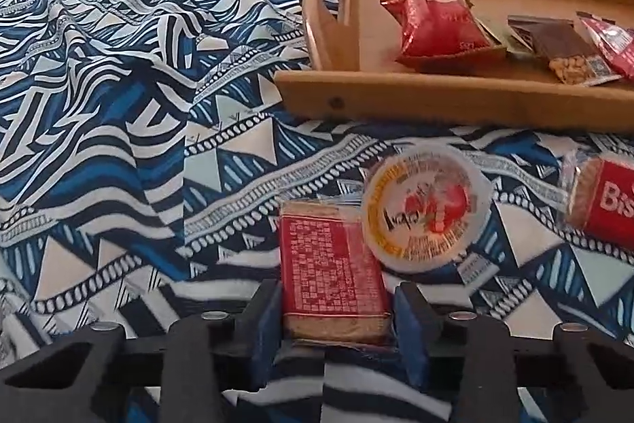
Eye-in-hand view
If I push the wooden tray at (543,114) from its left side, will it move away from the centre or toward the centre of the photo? away from the centre
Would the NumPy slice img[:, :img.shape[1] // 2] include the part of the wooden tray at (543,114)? no
